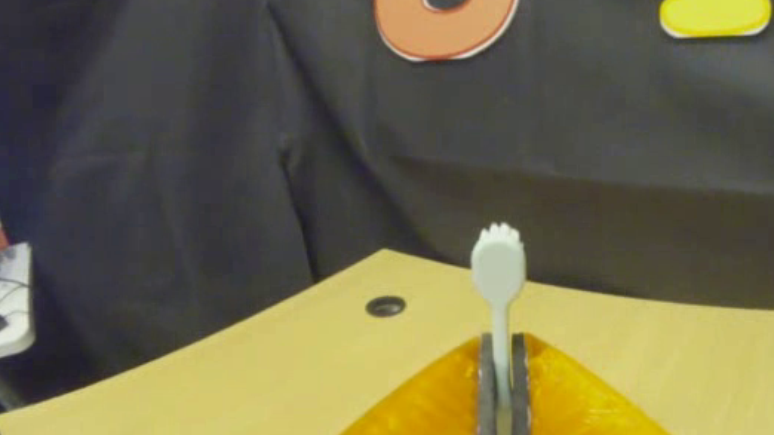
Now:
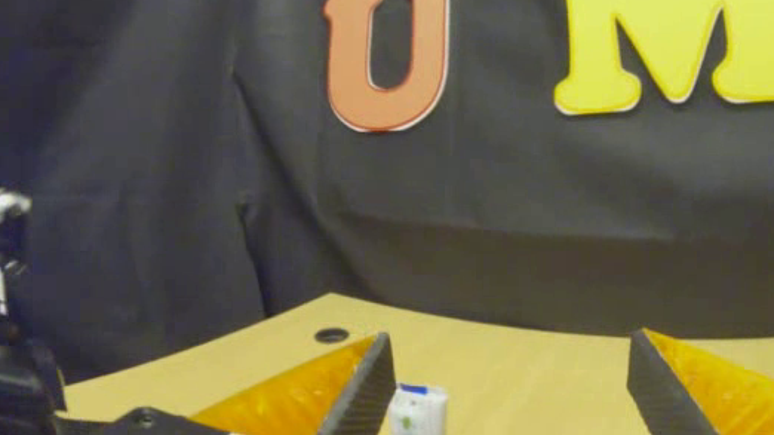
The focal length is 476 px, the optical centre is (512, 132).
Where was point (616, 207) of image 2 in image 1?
[737, 154]
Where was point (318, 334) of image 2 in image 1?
[371, 303]
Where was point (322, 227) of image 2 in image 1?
[372, 175]
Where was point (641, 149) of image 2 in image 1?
[768, 83]
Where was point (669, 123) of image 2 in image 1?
out of view
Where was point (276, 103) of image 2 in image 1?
[317, 35]
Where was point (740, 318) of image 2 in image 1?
out of view
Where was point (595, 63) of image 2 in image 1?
out of view
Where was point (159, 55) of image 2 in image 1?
out of view
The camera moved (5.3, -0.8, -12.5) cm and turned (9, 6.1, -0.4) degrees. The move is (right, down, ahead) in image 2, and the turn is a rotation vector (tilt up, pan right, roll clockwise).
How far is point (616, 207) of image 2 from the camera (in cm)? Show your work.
Match in image 1: (737, 154)
Lens distortion: too large to triangulate
Depth by eye: about 59.9 cm
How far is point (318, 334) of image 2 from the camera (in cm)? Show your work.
Match in image 1: (371, 303)
Lens distortion: too large to triangulate
Depth by eye: about 65.8 cm
